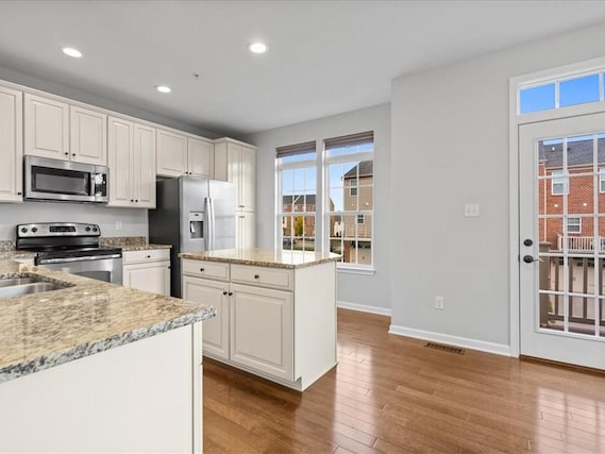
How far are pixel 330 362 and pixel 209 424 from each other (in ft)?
3.36

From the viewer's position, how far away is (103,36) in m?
2.50

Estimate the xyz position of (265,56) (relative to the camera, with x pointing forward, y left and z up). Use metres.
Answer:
(2.90, 0.33, 1.51)

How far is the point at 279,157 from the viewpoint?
16.6ft

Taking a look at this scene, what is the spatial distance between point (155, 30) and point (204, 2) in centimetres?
54

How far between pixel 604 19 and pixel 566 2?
0.48m

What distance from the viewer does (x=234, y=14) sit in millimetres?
2297

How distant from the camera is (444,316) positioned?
3.12 m

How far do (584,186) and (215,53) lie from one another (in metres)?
3.20

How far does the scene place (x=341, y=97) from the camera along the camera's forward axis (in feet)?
12.6

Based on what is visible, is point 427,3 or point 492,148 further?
point 492,148

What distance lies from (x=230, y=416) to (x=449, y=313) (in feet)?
7.17

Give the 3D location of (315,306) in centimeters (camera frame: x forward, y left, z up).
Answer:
(233, -9, -57)

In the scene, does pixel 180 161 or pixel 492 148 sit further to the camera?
pixel 180 161

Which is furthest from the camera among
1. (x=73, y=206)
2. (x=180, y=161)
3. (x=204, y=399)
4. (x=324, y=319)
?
(x=180, y=161)

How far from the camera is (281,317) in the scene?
216 centimetres

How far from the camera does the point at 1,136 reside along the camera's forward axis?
2697 mm

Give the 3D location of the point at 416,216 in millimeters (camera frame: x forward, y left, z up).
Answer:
(3284, -1129, 105)

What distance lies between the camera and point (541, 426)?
1833 millimetres

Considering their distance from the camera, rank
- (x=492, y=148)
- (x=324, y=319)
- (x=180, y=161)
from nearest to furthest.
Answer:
(x=324, y=319), (x=492, y=148), (x=180, y=161)

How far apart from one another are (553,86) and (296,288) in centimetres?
267

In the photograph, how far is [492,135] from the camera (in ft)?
9.55

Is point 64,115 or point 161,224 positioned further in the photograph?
point 161,224
